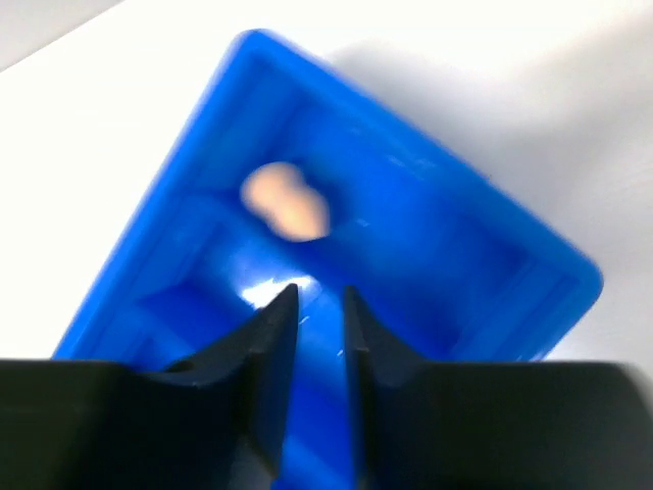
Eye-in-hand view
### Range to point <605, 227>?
about 0.24 m

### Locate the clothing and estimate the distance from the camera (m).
The camera can't see the clothing from here.

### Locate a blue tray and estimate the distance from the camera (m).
<556, 267>, 0.18 m

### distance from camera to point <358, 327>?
about 0.10 m

